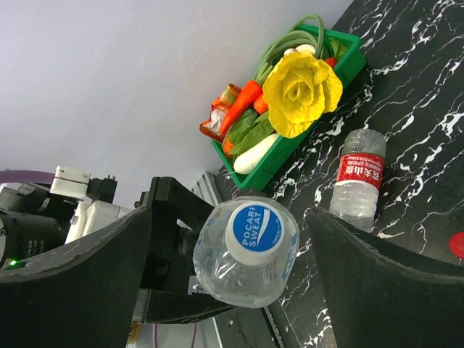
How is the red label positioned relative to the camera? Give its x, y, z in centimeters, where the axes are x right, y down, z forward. (18.5, -1.5, 41.8)
